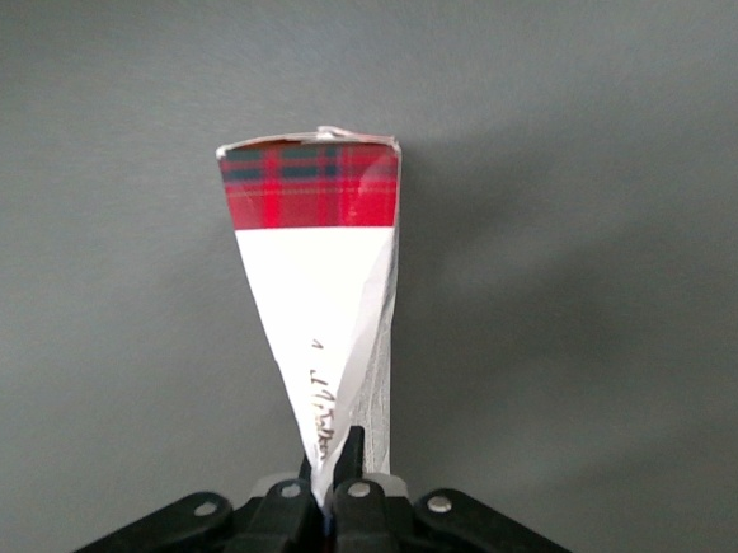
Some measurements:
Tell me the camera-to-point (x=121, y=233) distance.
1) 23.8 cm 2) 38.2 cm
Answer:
1
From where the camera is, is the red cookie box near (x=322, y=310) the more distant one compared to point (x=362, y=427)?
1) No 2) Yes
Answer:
1
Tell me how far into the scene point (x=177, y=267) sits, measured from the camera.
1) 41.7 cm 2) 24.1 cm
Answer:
2
